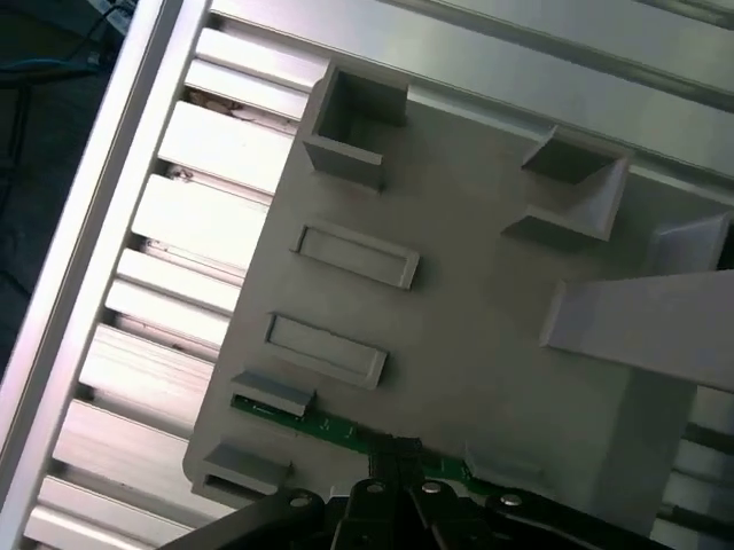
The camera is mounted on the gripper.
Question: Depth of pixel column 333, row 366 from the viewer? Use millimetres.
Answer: Approximately 203 mm.

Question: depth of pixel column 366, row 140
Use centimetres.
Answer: Approximately 21.8 cm.

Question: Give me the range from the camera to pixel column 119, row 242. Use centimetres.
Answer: Approximately 22.7 cm.

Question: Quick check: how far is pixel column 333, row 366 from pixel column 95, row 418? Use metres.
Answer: Approximately 0.126 m.

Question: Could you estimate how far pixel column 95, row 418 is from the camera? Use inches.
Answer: Approximately 8.8 in.

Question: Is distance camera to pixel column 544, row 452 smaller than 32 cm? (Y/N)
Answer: Y.

